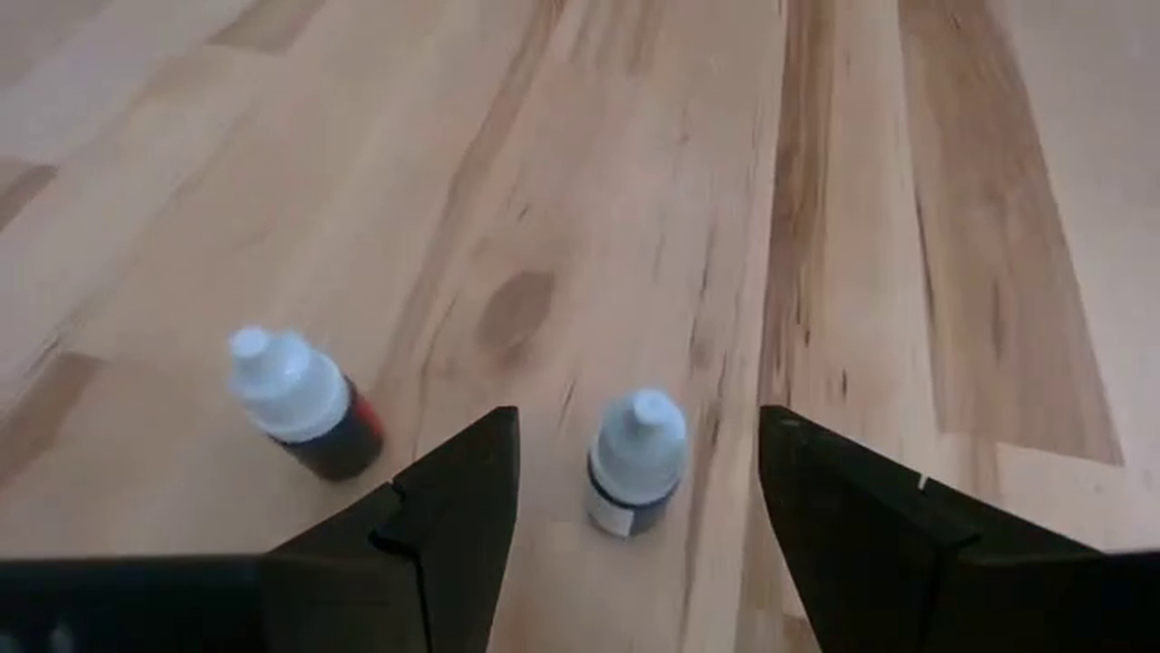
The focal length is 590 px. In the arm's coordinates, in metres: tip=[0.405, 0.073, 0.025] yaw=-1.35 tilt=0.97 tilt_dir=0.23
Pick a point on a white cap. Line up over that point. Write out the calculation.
White cap: pixel (633, 461)
Going straight down, the gripper lands at: (646, 429)
Error right in the picture: about -0.003 m
Error up in the picture: about -0.008 m
Picture right, in the arm's axes = (cos(yaw), sin(yaw)) = (cos(-1.35), sin(-1.35)) = (0.219, -0.976)
Picture up, in the arm's axes = (-sin(yaw), cos(yaw)) = (0.976, 0.219)
Move = error right * picture right + error up * picture up = -0.003 * (0.219, -0.976) + (-0.008) * (0.976, 0.219) = (-0.008, 0.001) m
Goal = tip + move = (0.405, 0.073) + (-0.008, 0.001) = (0.397, 0.074) m
Distance to move = sqrt((-0.008)^2 + 0.001^2) = 0.008 m
Lined up before the move (within 0.02 m)? 0.008 < 0.02, so yes
